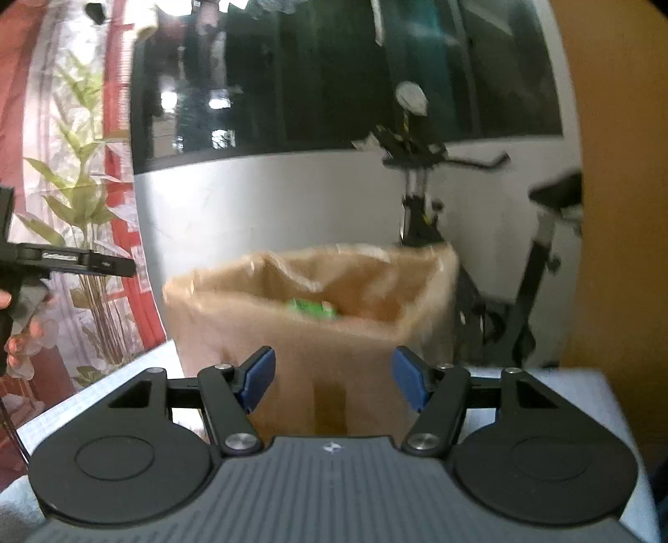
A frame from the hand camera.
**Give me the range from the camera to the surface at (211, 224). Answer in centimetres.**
Approximately 121.6 cm.

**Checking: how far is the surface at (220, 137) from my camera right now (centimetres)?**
Somewhere near 126.5 cm.

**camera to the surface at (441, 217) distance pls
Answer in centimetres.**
Close to 143.0 cm.

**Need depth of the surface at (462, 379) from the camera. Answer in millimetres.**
Maybe 82 mm.

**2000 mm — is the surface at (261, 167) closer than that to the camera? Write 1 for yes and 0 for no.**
1

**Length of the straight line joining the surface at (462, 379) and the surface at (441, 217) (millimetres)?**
~1464 mm

